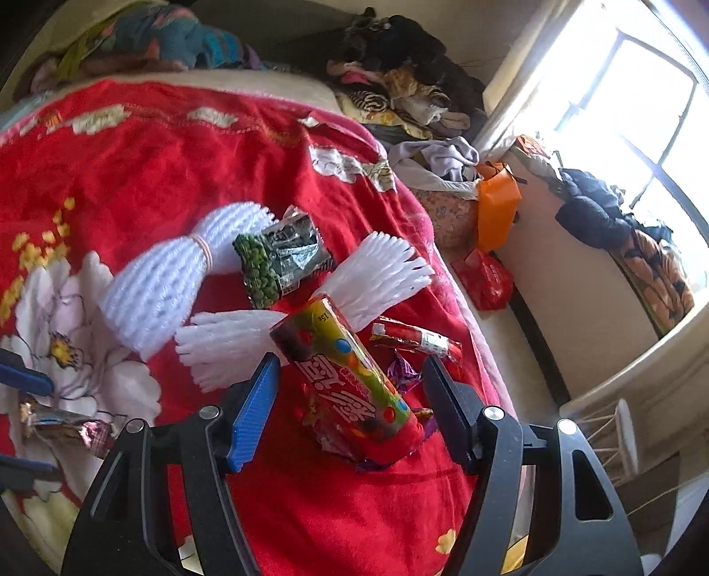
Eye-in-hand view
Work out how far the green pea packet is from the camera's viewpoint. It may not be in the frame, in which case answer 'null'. 16.7 centimeters
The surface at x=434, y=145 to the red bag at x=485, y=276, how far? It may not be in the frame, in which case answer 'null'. 71.6 centimeters
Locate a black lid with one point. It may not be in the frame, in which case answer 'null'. null
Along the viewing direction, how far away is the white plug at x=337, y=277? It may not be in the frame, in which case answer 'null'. null
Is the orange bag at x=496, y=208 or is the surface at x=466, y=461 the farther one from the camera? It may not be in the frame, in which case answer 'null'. the orange bag at x=496, y=208
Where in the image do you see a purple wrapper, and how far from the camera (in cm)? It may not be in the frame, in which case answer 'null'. x=406, y=375, 15.0 centimeters
